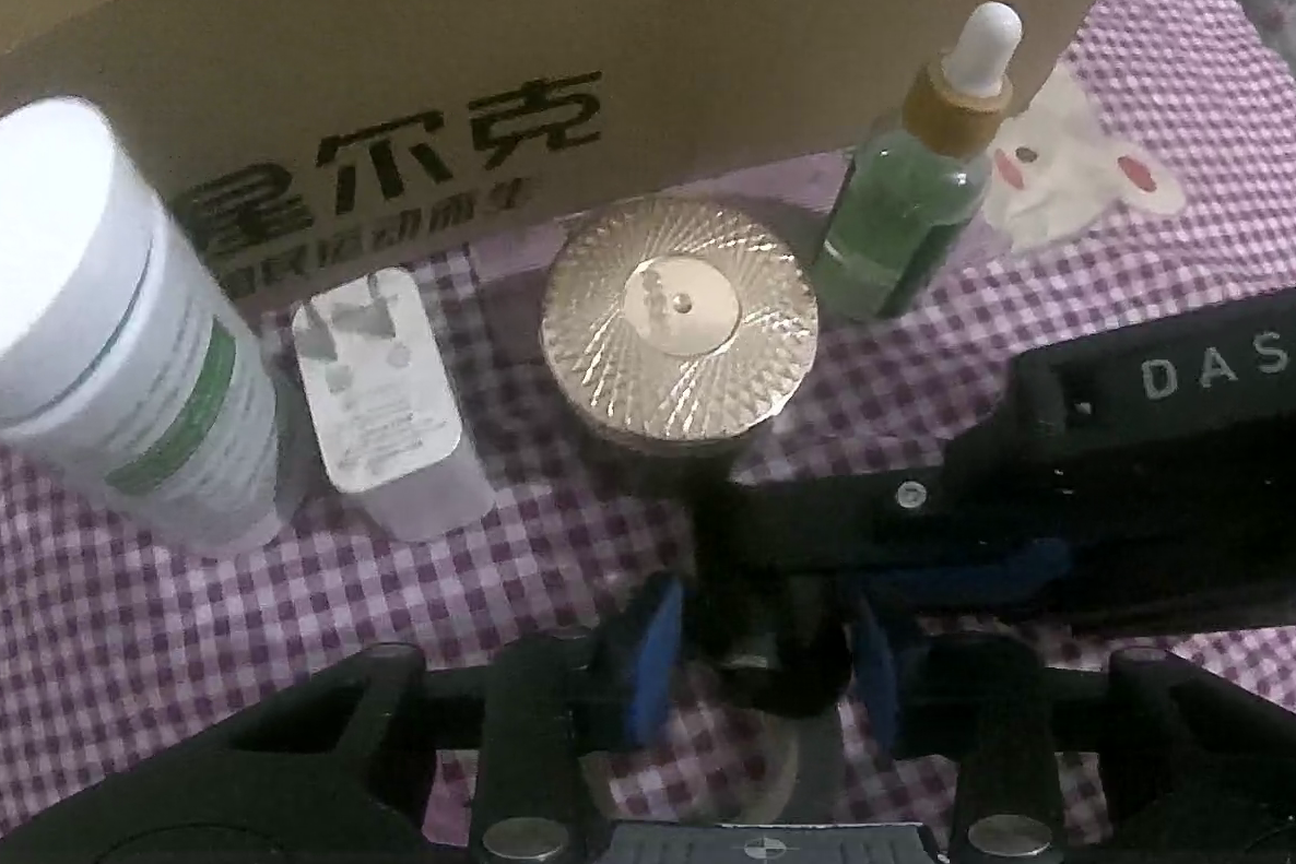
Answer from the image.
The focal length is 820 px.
Question: Judging by the image, how wide do you think the green dropper bottle at (926, 181) is, in centimeters?
Answer: Just about 2.8 cm.

Question: Compute the depth of the gold-lidded black jar in camera coordinates. I need it in centimeters.
Answer: That's 15.4 cm.

Question: Is the green dropper bottle at (926, 181) nearer the camera than the white bottle at (79, 323), or is it the reverse?
Answer: It's the white bottle.

Question: What is the true 3D distance from the white charger plug at (385, 400) to the green dropper bottle at (926, 181), in centimeters?
Answer: Approximately 11.4 cm.

Question: For this image, determine the depth of the cloth. I need it in centimeters.
Answer: It's 14.4 cm away.

Question: Work out how far the black watch is from the camera's viewpoint. I need it in centimeters.
Answer: The camera is 14.4 cm from the black watch.

